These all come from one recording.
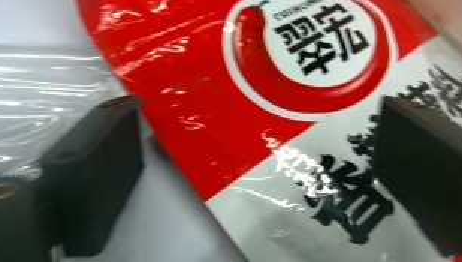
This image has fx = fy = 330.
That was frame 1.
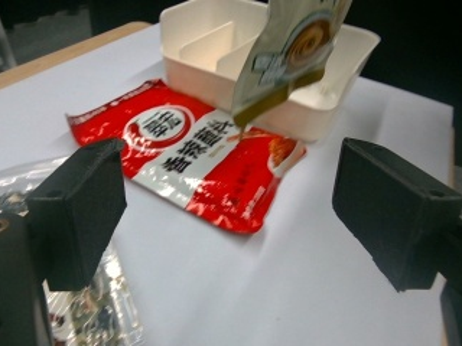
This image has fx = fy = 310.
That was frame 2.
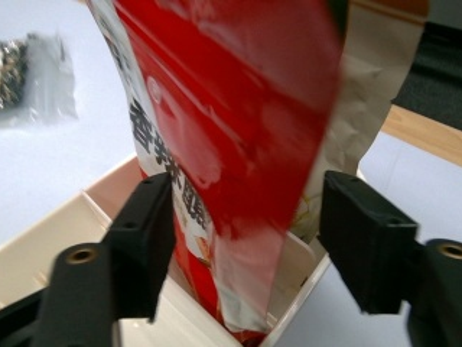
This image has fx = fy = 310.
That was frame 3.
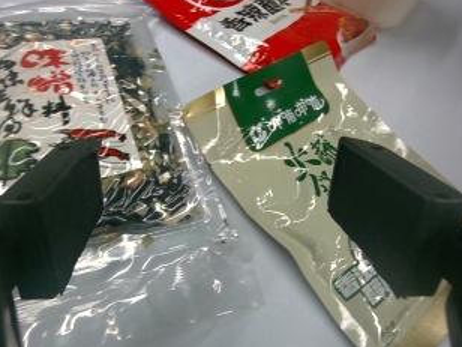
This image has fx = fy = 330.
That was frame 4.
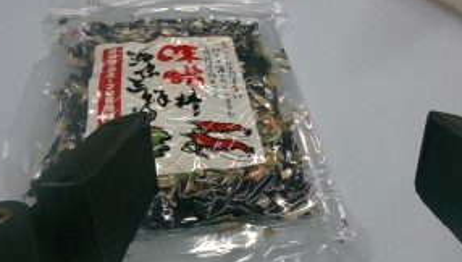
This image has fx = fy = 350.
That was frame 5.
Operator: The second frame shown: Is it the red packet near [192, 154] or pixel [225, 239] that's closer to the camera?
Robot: Pixel [225, 239].
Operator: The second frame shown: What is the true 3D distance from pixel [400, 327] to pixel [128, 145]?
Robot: 0.274 m.
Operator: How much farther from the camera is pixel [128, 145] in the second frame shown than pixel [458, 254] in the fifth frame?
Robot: 0.130 m.
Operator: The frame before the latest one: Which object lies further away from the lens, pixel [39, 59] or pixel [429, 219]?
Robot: Pixel [39, 59].
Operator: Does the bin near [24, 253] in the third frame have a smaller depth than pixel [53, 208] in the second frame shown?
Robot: No.
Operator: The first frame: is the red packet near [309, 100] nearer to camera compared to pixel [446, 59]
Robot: Yes.
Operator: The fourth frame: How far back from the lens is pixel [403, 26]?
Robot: 0.363 m.
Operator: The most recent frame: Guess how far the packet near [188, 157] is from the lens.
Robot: 0.201 m.
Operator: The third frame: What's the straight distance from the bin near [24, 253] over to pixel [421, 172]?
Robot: 0.307 m.
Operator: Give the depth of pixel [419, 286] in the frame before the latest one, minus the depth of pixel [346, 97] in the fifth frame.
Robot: -0.177 m.
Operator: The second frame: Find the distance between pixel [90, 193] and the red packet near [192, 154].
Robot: 0.230 m.
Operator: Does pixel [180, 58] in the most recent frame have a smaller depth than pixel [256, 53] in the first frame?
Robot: No.
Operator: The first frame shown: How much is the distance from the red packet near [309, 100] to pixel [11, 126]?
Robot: 0.093 m.
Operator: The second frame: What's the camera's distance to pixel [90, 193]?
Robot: 0.079 m.
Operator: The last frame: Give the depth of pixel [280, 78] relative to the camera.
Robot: 0.253 m.
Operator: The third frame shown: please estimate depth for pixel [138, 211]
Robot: 0.078 m.
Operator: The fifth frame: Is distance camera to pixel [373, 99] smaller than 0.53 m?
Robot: Yes.
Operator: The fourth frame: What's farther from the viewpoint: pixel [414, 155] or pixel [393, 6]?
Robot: Pixel [393, 6].
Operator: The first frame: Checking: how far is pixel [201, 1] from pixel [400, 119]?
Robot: 0.083 m.
